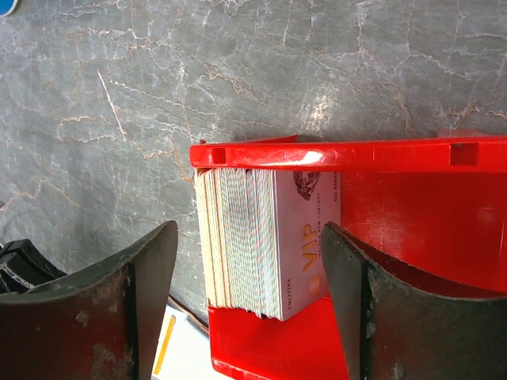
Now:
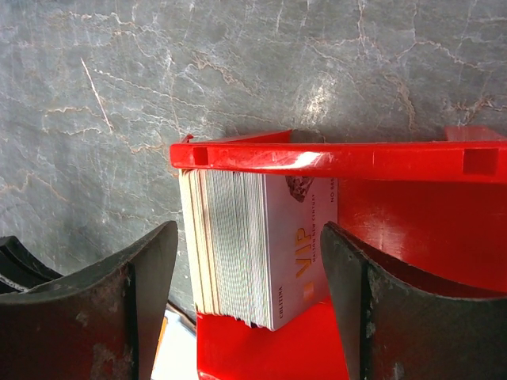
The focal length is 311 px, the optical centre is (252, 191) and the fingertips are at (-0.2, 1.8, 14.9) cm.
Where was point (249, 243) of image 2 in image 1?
[260, 238]
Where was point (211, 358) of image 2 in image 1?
[224, 348]
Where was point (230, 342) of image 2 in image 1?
[242, 332]
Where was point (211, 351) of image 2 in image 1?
[224, 341]
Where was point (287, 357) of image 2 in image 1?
[295, 346]
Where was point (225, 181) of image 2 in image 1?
[238, 180]
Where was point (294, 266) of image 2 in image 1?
[301, 260]
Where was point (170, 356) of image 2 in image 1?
[178, 355]
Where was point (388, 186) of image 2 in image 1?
[387, 185]
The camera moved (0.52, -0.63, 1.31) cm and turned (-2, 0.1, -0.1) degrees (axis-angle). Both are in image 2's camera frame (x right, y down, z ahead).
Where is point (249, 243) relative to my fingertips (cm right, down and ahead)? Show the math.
In image 1: (260, 238)
Lens distortion: small
Without the rotation = (260, 238) rotated by (2, -0.1, 0.1) degrees = (259, 227)
Parallax in y = 227 - 243 = -16 px
Pixels from centre = 227 - 191 = 36 px
Depth = (focal length × move down - pixels from centre × move ahead) / parallax = (311 × (-0.63) - 36 × 1.31) / (-16) = (-195.93 - 47.16) / (-16) = -243.09 / (-16) = 15.2 cm
Right of the camera = (x - centre x) × depth / focal length = (249 - 252) × 15.2 / 311 = -0.1 cm
Down from the camera = (y - centre y) × depth / focal length = (243 - 191) × 15.2 / 311 = 2.5 cm
From the fingertips = (right, down, depth) - fingertips = (-0.1, 2.5, 15.2) - (-0.2, 1.8, 14.9) = (0.1, 0.7, 0.3) cm
Would the fingertips close on that exact spot? yes
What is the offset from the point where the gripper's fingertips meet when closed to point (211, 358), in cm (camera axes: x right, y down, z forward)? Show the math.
In image 1: (224, 348)
Lens distortion: small
Without the rotation = (224, 348) rotated by (2, -0.1, 0.1) degrees = (224, 335)
Parallax in y = 335 - 358 = -23 px
Pixels from centre = 335 - 191 = 144 px
Depth = (focal length × move down - pixels from centre × move ahead) / parallax = (311 × (-0.63) - 144 × 1.31) / (-23) = (-195.93 - 188.64) / (-23) = -384.57 / (-23) = 16.7 cm
Right of the camera = (x - centre x) × depth / focal length = (211 - 252) × 16.7 / 311 = -2.2 cm
Down from the camera = (y - centre y) × depth / focal length = (358 - 191) × 16.7 / 311 = 9.0 cm
From the fingertips = (right, down, depth) - fingertips = (-2.2, 9.0, 16.7) - (-0.2, 1.8, 14.9) = (-2.0, 7.2, 1.8) cm
Would the fingertips close on that exact spot? no
